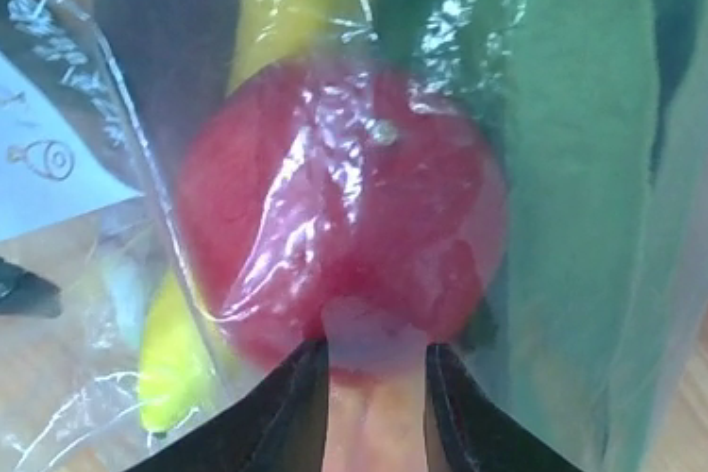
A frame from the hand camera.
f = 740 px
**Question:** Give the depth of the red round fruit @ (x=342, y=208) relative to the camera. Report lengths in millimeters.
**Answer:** 141

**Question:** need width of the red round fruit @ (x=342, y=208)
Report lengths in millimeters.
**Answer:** 66

